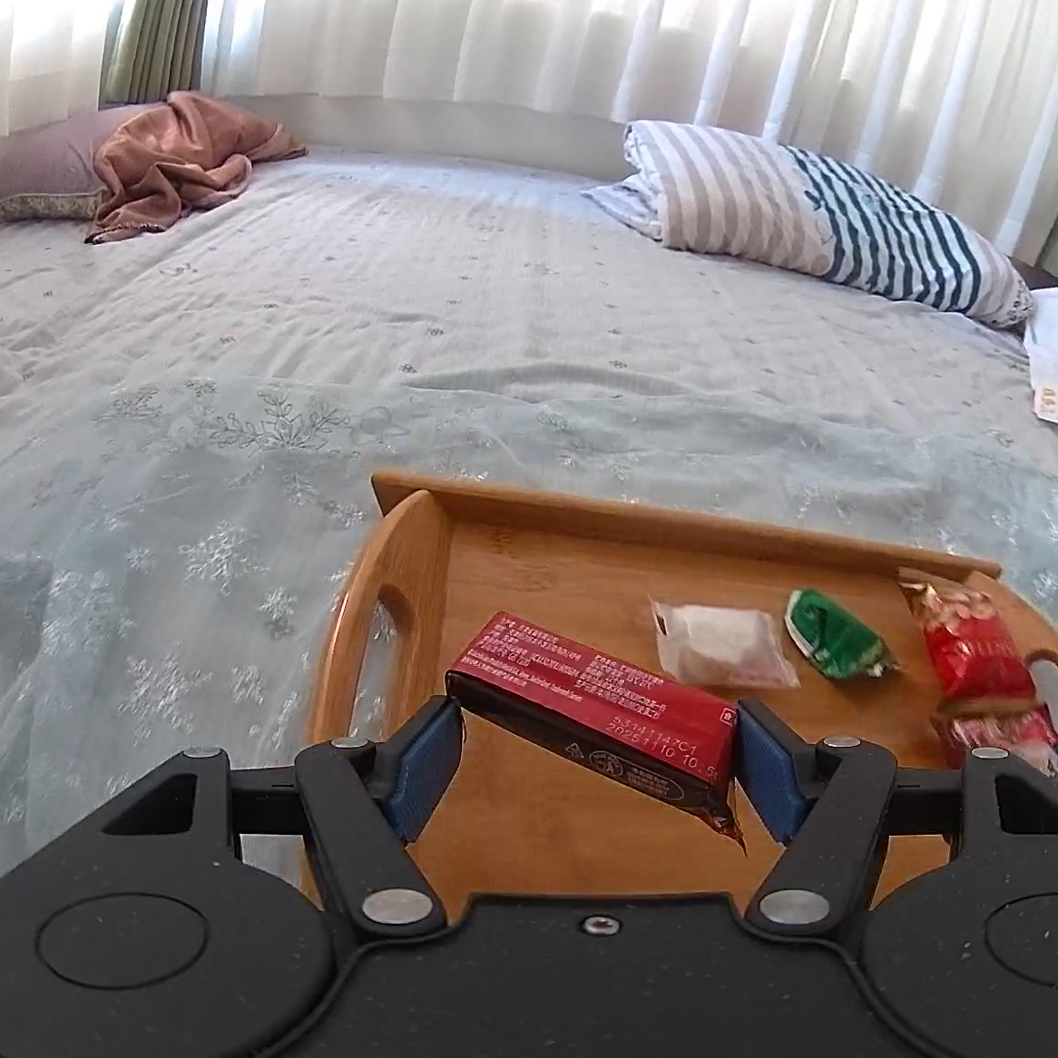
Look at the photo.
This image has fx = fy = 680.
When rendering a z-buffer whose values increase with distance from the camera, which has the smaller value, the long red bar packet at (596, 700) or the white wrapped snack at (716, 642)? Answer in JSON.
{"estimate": "the long red bar packet"}

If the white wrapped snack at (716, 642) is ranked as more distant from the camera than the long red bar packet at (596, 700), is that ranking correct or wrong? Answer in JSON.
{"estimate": "correct"}

